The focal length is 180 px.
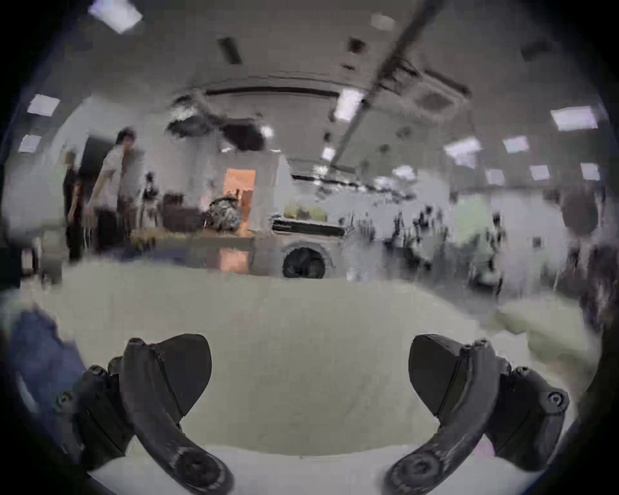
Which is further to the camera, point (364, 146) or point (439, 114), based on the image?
point (364, 146)

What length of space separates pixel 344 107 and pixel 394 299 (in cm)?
415.7

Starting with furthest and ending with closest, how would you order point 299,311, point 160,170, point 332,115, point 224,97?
1. point 332,115
2. point 224,97
3. point 160,170
4. point 299,311

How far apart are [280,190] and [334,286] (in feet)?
21.513

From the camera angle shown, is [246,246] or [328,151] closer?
[246,246]

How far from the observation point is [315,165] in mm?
7527

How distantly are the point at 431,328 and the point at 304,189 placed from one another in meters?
7.827

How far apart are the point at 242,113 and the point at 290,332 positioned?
7.771m

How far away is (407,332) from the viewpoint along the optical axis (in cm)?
48.1

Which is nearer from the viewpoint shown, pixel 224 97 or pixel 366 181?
pixel 224 97

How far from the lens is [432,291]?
2.520 m

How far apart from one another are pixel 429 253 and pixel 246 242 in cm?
430.8

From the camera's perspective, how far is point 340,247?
56.86 inches

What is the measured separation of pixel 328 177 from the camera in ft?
24.922

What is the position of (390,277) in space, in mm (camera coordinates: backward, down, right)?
(-3229, 569, 1530)

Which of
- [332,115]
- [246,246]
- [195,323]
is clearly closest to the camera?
[195,323]

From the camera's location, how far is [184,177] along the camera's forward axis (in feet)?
16.225

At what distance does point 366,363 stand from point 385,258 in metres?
5.040

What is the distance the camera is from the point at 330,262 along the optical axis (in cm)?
146.9

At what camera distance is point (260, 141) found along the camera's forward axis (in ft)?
17.490

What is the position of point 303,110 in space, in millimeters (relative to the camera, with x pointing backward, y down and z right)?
(-5634, -5148, -222)

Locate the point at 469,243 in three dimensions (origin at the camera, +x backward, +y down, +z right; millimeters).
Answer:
(-3330, -91, 3866)

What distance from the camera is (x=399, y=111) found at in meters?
4.732
